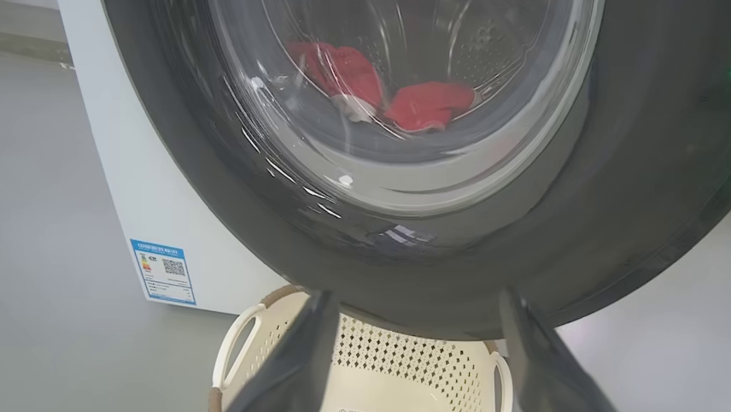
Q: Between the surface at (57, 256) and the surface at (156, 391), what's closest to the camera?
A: Should be the surface at (156, 391).
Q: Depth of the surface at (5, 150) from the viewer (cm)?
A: 101.3 cm.
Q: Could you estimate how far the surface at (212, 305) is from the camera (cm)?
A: Roughly 64.9 cm.
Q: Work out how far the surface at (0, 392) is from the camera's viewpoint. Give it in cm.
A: Roughly 55.7 cm from the viewpoint.
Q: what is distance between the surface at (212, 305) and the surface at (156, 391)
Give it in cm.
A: Close to 13.4 cm.
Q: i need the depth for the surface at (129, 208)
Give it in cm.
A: Its depth is about 55.5 cm.
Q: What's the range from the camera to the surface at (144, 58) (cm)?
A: That's 39.5 cm.
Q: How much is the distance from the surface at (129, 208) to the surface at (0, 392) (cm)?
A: Looks like 29.3 cm.
